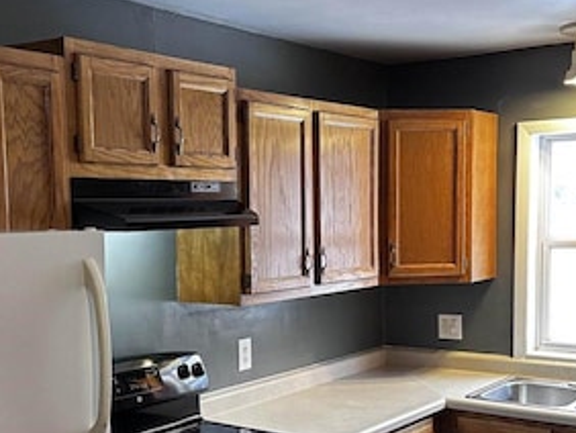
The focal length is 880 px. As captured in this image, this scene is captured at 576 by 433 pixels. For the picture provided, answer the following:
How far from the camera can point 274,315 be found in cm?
363

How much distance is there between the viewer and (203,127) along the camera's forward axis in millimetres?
2758

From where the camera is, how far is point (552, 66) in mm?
3919

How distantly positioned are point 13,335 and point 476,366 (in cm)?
284

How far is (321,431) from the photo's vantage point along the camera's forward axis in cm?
300

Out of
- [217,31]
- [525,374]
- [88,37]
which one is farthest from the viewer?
[525,374]

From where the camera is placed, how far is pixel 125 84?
2.48 meters

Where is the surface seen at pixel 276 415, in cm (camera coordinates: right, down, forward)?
(-4, 75, 328)

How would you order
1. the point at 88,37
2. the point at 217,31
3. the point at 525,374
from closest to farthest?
the point at 88,37
the point at 217,31
the point at 525,374

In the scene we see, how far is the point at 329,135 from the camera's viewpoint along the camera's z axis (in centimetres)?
344

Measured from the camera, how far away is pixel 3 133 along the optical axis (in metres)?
2.14

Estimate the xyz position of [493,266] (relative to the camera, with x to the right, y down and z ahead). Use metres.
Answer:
(0.94, 0.23, 4.05)

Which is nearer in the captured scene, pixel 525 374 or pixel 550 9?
pixel 550 9

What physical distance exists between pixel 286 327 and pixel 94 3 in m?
1.56

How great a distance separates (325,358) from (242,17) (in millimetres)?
1568

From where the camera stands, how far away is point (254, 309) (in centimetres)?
351

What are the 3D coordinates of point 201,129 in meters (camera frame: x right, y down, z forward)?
(-0.27, -0.27, 2.75)

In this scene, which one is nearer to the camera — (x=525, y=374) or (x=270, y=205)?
(x=270, y=205)

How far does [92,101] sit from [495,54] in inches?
89.7

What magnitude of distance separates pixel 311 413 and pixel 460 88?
1757 mm

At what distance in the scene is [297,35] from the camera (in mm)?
3614

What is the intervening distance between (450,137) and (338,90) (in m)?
0.56
